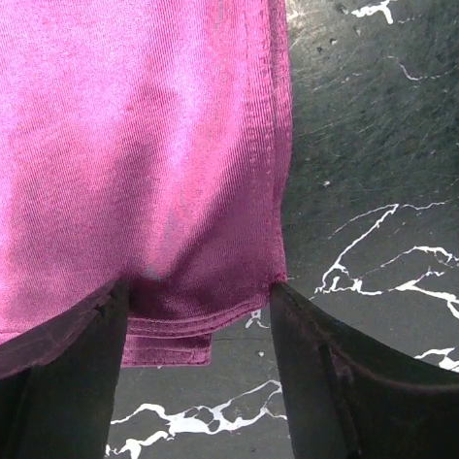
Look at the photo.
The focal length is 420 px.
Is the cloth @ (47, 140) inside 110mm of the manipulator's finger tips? Yep
